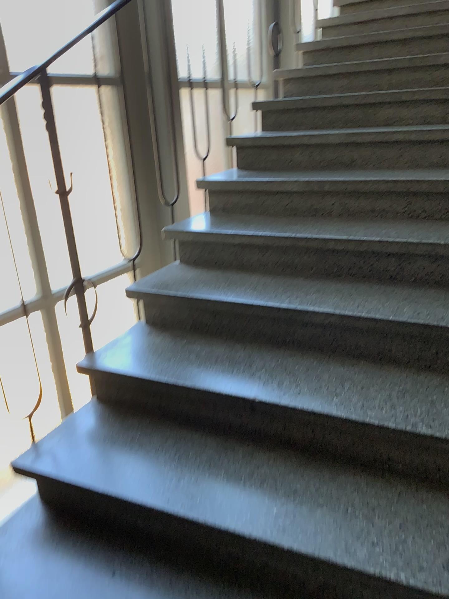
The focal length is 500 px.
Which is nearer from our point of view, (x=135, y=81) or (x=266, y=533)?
(x=266, y=533)

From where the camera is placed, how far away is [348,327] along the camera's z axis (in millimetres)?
1530

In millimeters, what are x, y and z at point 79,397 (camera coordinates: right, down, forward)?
(-655, 477, 2262)

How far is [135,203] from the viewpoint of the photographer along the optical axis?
8.38 feet

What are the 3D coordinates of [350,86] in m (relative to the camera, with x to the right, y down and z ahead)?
(0.69, -1.13, 2.71)

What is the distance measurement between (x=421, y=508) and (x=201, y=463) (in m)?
0.57

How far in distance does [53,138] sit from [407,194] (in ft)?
4.20

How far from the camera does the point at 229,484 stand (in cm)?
131

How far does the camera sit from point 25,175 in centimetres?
161

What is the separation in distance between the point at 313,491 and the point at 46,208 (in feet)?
5.19

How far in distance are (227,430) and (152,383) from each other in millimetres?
274

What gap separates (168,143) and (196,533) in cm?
183

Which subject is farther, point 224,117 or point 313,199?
point 224,117

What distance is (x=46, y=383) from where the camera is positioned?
7.05 feet

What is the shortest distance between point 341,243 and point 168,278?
680 mm

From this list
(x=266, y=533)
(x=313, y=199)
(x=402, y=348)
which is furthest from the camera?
(x=313, y=199)

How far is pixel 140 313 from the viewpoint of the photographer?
1.95 meters

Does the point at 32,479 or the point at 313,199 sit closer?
the point at 32,479

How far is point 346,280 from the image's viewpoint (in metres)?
1.78

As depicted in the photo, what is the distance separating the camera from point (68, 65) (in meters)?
2.12

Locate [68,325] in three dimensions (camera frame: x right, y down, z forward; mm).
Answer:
(-660, 137, 2109)

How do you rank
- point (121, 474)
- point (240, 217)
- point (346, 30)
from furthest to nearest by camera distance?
point (346, 30) > point (240, 217) > point (121, 474)

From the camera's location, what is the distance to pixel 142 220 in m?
2.58
